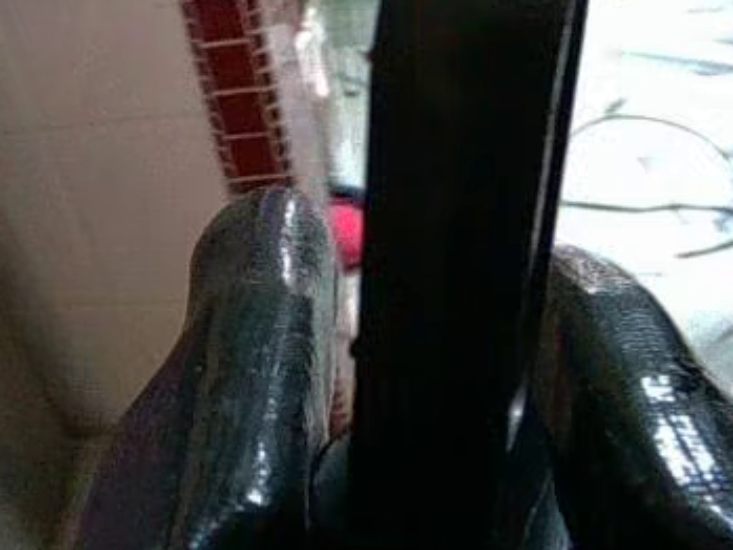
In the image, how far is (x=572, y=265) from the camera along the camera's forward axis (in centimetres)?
7.7

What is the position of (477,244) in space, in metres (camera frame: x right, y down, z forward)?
(0.008, -0.002, 0.062)

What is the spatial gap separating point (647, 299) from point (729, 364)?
1.195 m

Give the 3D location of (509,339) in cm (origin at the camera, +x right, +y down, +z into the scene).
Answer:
(1.1, 0.5, 6.4)

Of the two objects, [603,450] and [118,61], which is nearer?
[603,450]

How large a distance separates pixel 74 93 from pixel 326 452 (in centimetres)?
86.9

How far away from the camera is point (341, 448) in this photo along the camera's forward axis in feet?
0.246

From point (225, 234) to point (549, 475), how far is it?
41mm

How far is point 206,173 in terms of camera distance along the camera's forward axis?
2.979ft

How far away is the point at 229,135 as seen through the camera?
0.871 meters

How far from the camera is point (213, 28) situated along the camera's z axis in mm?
801

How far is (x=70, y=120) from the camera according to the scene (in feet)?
2.911

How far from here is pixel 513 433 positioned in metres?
0.068

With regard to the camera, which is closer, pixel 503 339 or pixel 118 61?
pixel 503 339

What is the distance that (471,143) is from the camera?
60 millimetres

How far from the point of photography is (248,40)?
80.6 centimetres

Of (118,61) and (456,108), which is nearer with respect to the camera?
(456,108)

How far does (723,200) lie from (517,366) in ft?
4.978

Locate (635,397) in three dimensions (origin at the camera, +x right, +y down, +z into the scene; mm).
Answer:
(19, 9, 62)
